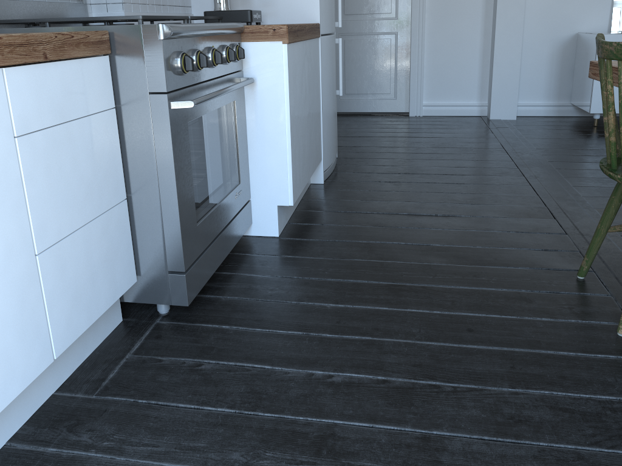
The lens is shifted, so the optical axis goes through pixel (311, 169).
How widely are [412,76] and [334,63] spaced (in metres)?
1.94

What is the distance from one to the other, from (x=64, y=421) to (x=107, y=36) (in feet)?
3.15

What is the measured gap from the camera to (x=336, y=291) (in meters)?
1.82

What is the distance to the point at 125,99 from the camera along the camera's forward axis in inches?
58.4

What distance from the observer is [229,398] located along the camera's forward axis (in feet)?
4.30

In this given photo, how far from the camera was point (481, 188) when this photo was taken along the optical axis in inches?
113

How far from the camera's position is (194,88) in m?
1.64

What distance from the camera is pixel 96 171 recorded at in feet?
4.58

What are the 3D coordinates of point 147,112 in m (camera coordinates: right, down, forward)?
(-0.45, -0.16, 1.48)

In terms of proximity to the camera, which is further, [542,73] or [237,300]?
[542,73]

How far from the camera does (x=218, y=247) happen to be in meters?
1.88

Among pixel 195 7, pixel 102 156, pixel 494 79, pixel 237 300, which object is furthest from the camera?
pixel 494 79

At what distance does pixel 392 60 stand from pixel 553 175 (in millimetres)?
2318

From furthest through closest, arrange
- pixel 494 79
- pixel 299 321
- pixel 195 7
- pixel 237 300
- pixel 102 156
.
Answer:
pixel 494 79
pixel 195 7
pixel 237 300
pixel 299 321
pixel 102 156

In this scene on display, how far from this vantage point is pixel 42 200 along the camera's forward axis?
1192mm

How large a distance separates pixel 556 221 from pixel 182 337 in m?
1.70

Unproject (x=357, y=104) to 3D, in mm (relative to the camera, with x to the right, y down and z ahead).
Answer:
(451, -628, 5189)

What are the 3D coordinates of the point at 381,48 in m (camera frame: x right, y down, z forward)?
(0.66, -1.14, 5.01)

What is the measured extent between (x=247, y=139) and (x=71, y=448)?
1290 mm

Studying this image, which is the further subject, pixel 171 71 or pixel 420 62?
pixel 420 62

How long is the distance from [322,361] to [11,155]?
0.92 m

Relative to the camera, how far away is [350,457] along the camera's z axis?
3.68ft

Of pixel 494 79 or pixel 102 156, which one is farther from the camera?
pixel 494 79
